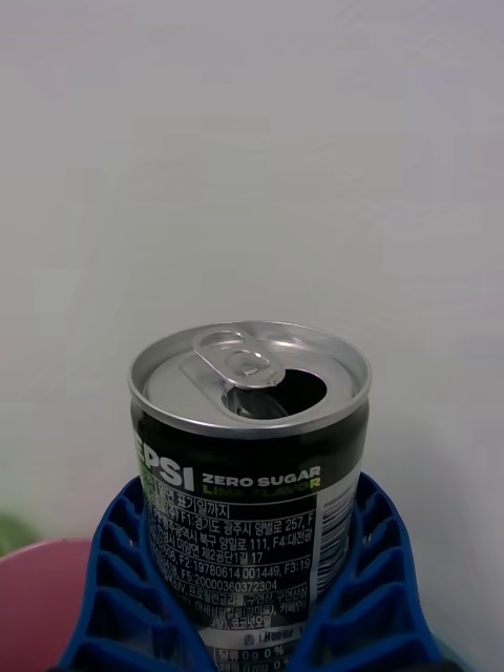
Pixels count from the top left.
Give me the direct distance from the point at column 420, row 399 to the point at column 125, row 284.
Options: 3 inches | 6 inches
-> 6 inches
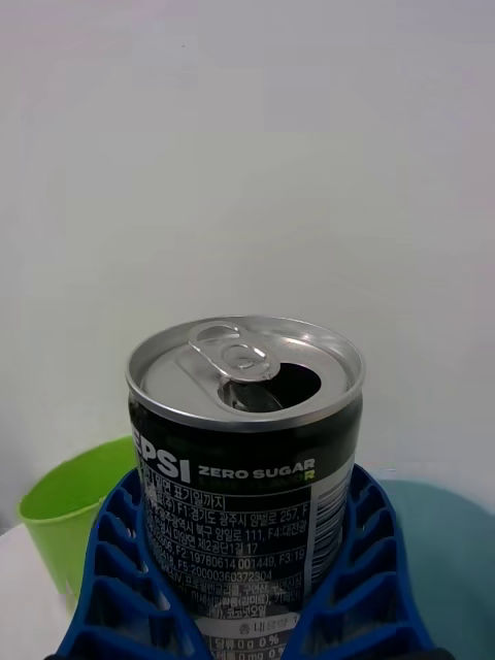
Give me the direct distance from the point at column 459, row 295 to the point at column 442, row 411.
Options: 5 inches | 3 inches | 2 inches
-> 3 inches
